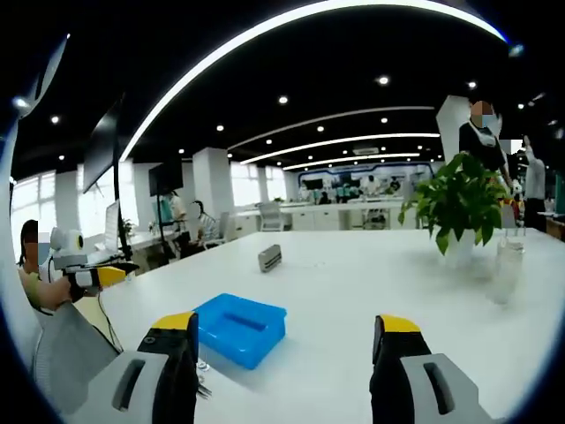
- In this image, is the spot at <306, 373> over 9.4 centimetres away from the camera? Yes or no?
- Yes
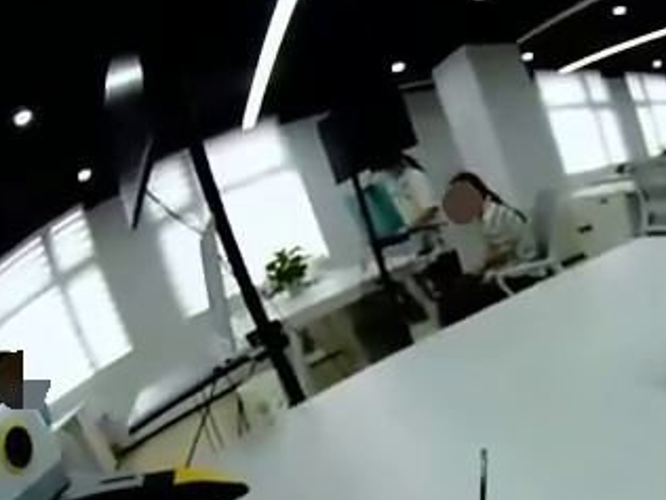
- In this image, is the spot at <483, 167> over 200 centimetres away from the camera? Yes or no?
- Yes
